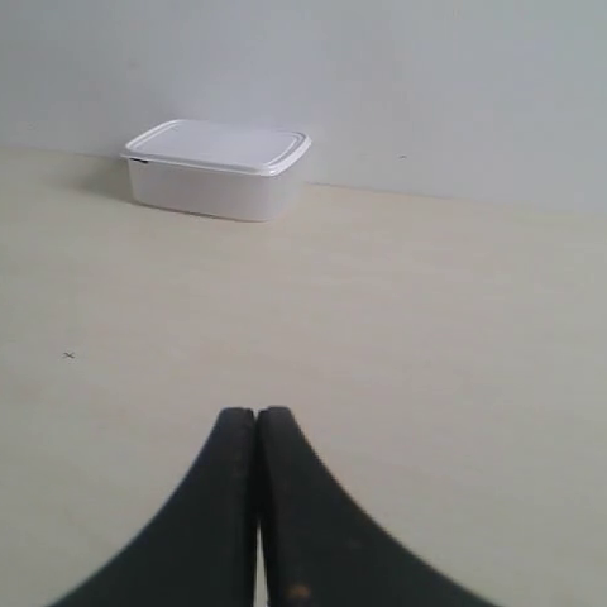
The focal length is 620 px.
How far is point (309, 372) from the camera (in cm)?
43.1
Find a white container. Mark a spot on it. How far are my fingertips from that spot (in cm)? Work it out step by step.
Where the fingertips would meet: at (256, 455), depth ~ 12.0 cm
White container: at (201, 167), depth ~ 61.7 cm
Forward = object depth - fingertip depth = 61.7 - 12.0 = 49.7 cm
Right of the fingertips ~ -4.8 cm
Down from the fingertips ~ -14.5 cm
Distance = sqrt(forward**2 + right**2 + down**2) = sqrt(49.7**2 + (-4.8)**2 + (-14.5)**2) = 52.0 cm
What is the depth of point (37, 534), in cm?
32.5
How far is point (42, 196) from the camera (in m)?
0.703
